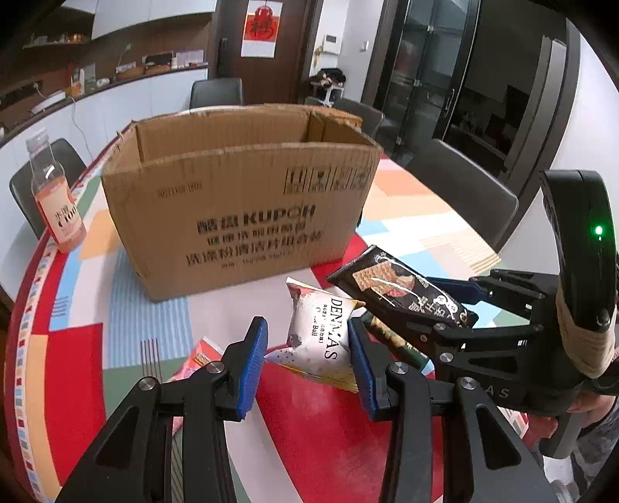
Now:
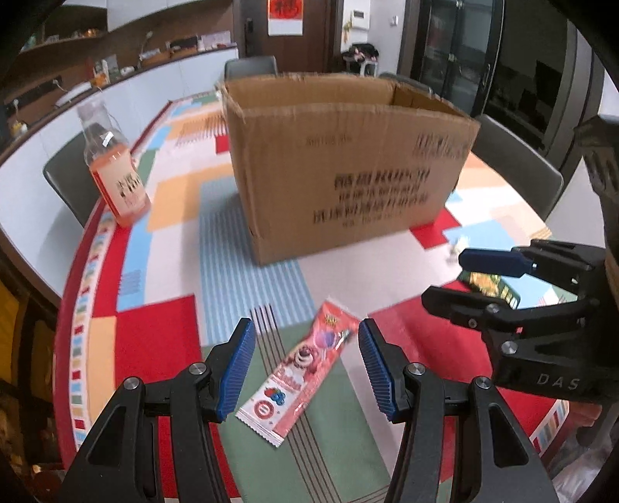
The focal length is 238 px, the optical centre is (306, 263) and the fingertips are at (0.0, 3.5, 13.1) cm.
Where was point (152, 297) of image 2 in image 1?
[73, 322]
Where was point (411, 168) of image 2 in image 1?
[287, 207]
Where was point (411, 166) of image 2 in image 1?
[287, 204]
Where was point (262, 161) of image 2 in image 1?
[125, 214]
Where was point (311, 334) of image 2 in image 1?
[181, 370]
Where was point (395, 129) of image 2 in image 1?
[252, 168]
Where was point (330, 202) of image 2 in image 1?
[200, 246]
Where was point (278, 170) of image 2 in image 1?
[140, 221]
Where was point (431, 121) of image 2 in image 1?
[301, 154]
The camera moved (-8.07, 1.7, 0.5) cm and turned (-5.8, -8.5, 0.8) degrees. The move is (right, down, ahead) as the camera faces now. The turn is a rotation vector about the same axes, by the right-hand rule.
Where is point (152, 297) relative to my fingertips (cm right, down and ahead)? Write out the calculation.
Match in image 1: (73, 322)
Lens distortion: too large to triangulate
Depth by eye ~ 20.5 cm
Right of the camera ~ -15.8 cm
Down from the camera ~ 3.5 cm
Offset = (right, down, depth) - fingertips = (-15.8, 3.5, 20.5) - (0.0, 3.5, 13.1) = (-15.8, 0.0, 7.4) cm
Would the fingertips close on that exact spot? no
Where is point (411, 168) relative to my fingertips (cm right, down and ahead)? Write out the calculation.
Match in image 1: (287, 207)
Lens distortion: too large to triangulate
Depth by eye ~ 18.3 cm
Right of the camera ~ 9.2 cm
Down from the camera ~ -8.3 cm
Offset = (right, down, depth) - fingertips = (9.2, -8.3, 18.3) - (0.0, 3.5, 13.1) = (9.2, -11.8, 5.2) cm
Would the fingertips close on that exact spot? no
